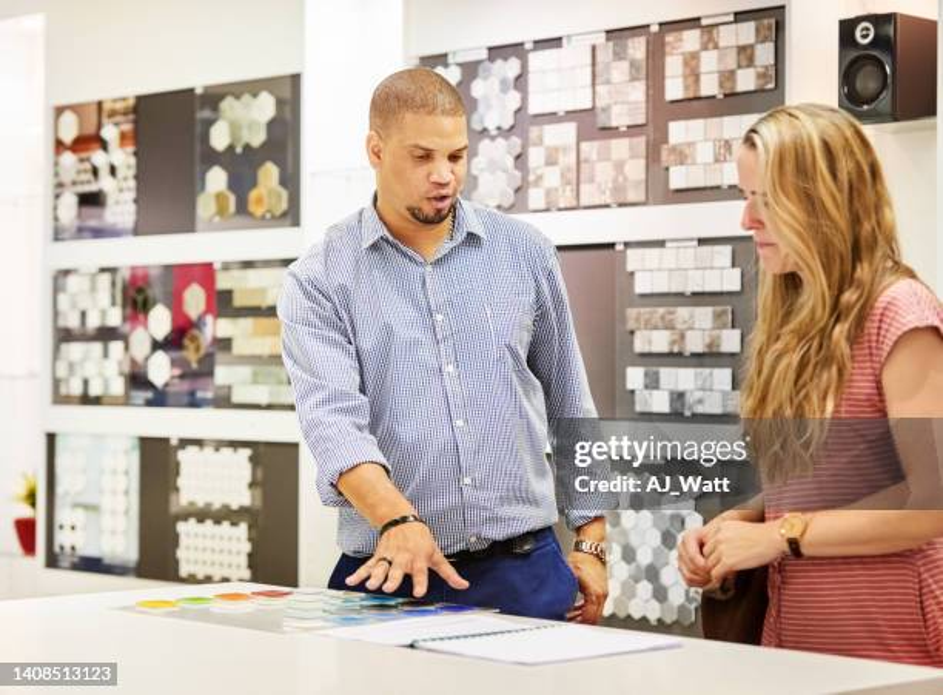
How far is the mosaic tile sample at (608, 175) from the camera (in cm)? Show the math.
Edge pixels: (613, 138), (613, 206)
Real span ≈ 23.7 cm
Span in the image = 206 - 138 = 68 px
Focal length ≈ 1650 px
Distance from the camera = focal length · real span / span in the image = 1650 · 23.7 / 68 = 575.1 cm
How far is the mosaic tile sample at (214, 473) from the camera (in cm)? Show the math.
Edge pixels: (176, 476), (253, 476)
Real span ≈ 32.7 cm
Span in the image = 253 - 176 = 77 px
Distance from the camera = focal length · real span / span in the image = 1650 · 32.7 / 77 = 700.7 cm
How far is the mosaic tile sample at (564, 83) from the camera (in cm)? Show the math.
Edge pixels: (561, 46), (561, 113)
Real span ≈ 24.0 cm
Span in the image = 113 - 46 = 67 px
Distance from the camera = focal length · real span / span in the image = 1650 · 24.0 / 67 = 591.0 cm
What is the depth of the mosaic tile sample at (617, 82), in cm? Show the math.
Edge pixels: (621, 38), (621, 128)
Real span ≈ 31.3 cm
Span in the image = 128 - 38 = 90 px
Distance from the camera = focal length · real span / span in the image = 1650 · 31.3 / 90 = 573.8 cm
